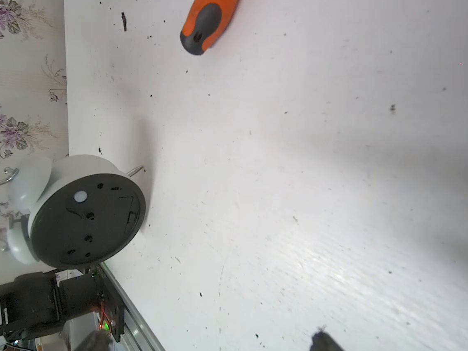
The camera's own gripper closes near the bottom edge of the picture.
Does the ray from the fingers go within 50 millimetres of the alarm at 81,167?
No
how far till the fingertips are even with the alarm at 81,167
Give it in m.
0.188 metres
